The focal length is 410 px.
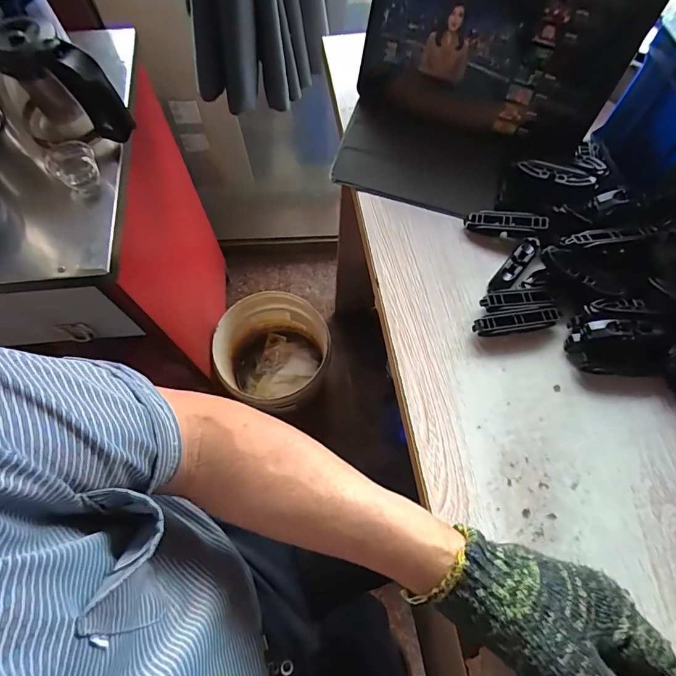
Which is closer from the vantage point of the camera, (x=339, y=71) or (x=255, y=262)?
(x=339, y=71)

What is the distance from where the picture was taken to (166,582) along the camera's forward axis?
31.3 centimetres

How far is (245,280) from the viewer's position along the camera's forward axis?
1279mm

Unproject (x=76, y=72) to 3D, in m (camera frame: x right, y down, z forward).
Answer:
(-0.265, -0.268, 0.416)

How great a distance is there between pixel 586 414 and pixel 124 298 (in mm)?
529

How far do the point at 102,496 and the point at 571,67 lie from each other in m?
0.54

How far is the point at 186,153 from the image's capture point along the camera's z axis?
116.4 centimetres

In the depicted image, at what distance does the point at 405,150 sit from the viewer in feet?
1.66

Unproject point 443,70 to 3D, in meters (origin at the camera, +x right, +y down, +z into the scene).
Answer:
(0.112, -0.284, 0.436)

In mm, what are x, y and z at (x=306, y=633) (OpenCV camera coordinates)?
(-30, 288, 402)

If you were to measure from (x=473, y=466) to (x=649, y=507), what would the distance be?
0.474 feet

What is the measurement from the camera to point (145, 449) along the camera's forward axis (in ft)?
0.89

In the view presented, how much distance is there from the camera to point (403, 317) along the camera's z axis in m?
0.40

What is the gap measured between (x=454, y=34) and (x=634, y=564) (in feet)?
1.66

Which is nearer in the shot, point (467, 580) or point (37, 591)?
point (37, 591)

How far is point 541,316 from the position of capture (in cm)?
37.9

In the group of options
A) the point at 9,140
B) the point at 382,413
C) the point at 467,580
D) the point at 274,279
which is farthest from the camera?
the point at 274,279

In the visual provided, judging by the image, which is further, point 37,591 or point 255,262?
point 255,262

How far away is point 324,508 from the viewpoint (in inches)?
11.37

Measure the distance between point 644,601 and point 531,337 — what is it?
22.1cm

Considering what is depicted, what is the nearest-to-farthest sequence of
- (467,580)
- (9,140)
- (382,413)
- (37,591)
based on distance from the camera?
(37,591) → (467,580) → (9,140) → (382,413)

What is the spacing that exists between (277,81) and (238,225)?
0.81 metres

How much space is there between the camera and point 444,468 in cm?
34.6
